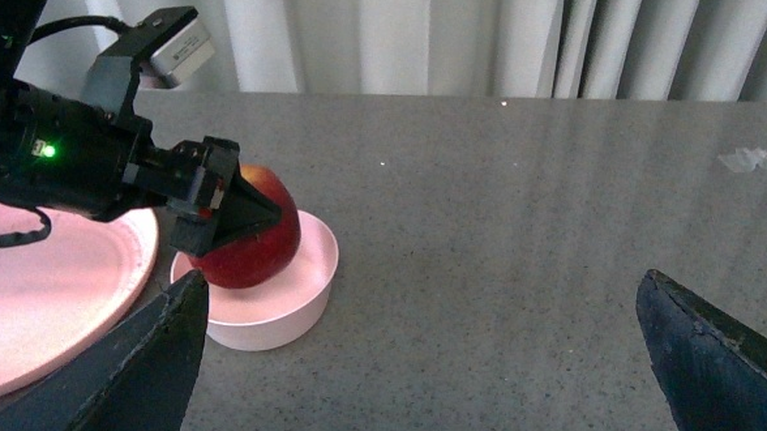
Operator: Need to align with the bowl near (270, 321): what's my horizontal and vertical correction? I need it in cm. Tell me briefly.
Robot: 8.2 cm left and 19.4 cm down, roughly.
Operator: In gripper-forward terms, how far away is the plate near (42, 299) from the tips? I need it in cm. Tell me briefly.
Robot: Looks like 22.2 cm.
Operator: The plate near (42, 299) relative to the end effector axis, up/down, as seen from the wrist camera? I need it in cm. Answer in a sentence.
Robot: Moving 22.3 cm down aligns it.
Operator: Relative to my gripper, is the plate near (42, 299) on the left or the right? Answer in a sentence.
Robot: I'm going with left.
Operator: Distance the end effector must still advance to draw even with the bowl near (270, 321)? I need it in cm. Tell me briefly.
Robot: About 17.4 cm.
